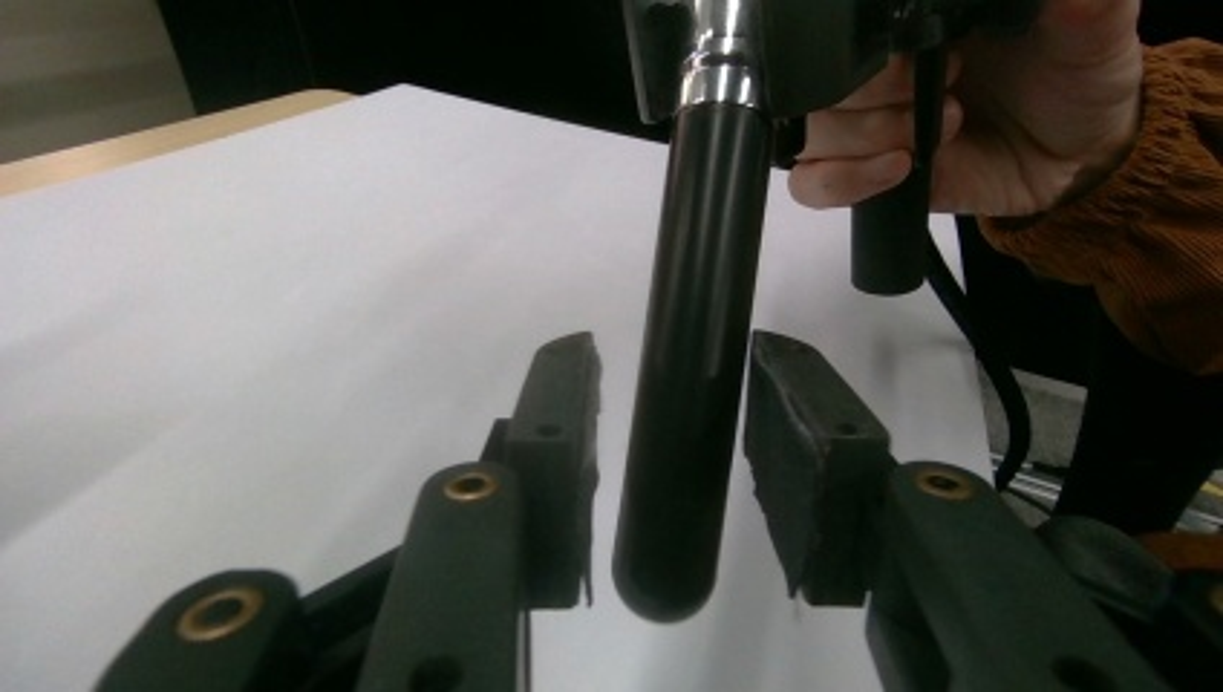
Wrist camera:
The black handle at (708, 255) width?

1.4cm

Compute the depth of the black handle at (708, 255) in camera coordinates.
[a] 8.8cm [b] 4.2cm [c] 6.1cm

[a]

